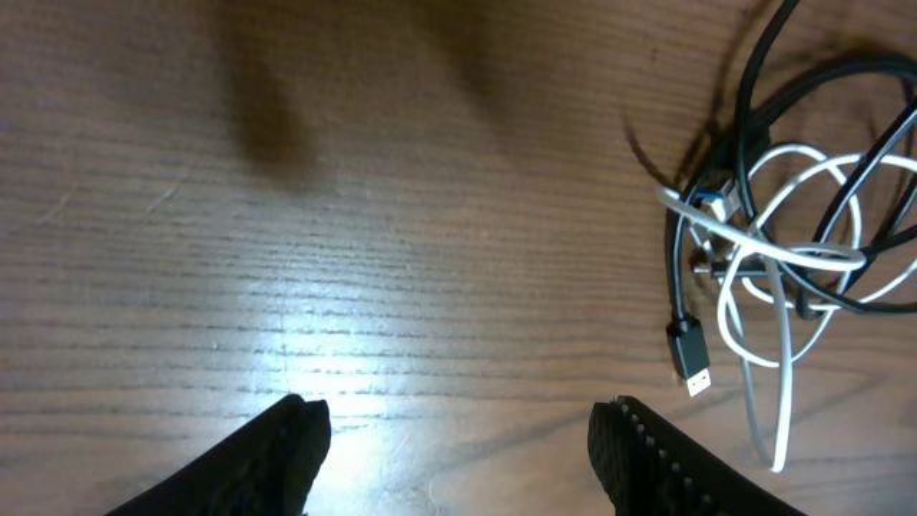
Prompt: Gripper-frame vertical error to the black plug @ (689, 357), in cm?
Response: Down by 6.1 cm.

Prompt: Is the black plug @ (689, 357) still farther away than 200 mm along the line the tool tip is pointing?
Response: No.

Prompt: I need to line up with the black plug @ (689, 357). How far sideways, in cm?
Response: Right by 10.5 cm.

